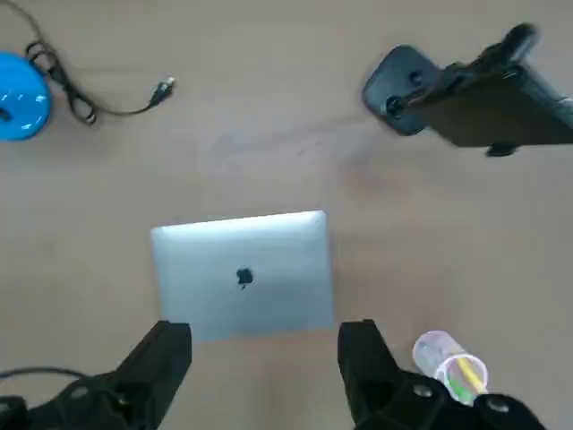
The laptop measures 210 mm across.
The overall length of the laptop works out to 304 mm.
